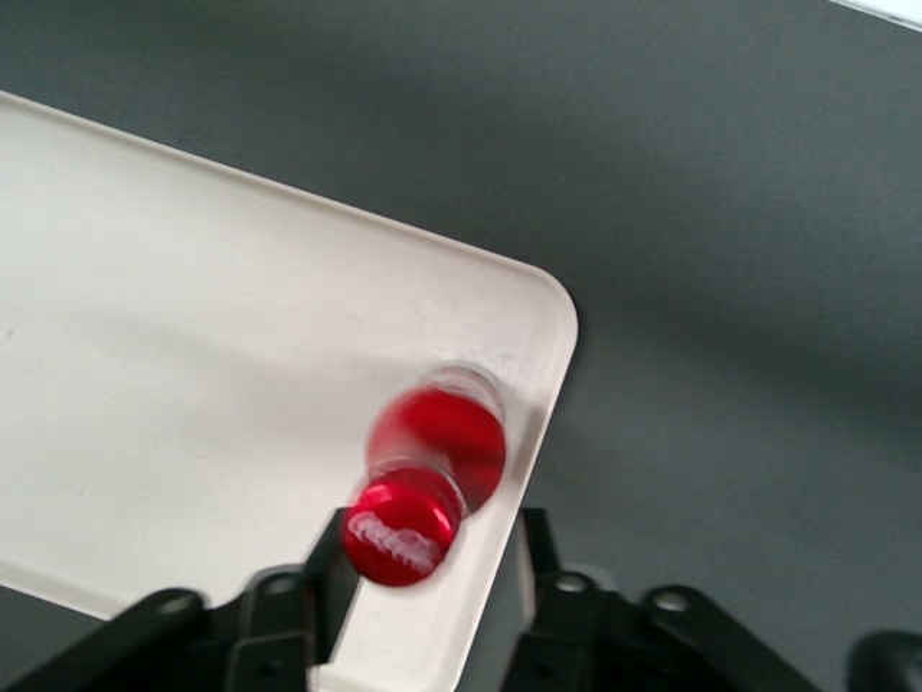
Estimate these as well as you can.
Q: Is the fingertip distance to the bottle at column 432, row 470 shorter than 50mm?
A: yes
